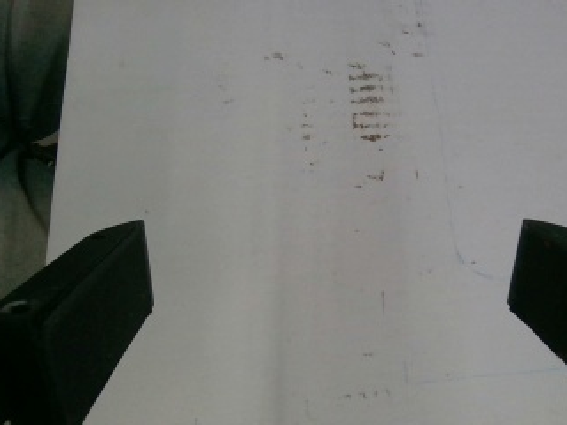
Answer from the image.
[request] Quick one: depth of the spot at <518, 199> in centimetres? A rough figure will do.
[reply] 32 cm.
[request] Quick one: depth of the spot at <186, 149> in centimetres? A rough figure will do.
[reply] 29 cm.
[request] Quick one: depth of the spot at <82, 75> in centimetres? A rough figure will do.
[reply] 30 cm.
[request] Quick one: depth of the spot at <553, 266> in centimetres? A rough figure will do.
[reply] 8 cm.
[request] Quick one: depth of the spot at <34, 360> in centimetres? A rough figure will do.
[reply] 6 cm.
